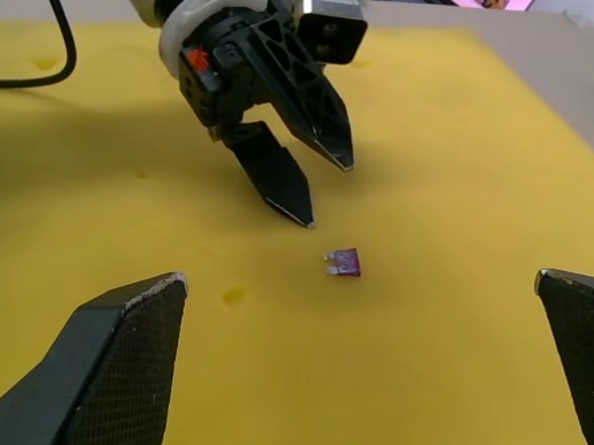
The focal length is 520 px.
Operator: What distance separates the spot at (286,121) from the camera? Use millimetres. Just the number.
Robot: 252
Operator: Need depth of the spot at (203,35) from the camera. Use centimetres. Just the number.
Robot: 26.0
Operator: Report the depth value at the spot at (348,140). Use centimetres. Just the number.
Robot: 25.4
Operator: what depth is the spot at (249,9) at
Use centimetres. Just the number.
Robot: 26.6
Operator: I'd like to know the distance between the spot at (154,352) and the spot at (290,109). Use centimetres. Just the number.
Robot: 17.9
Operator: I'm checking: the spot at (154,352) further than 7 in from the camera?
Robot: No.
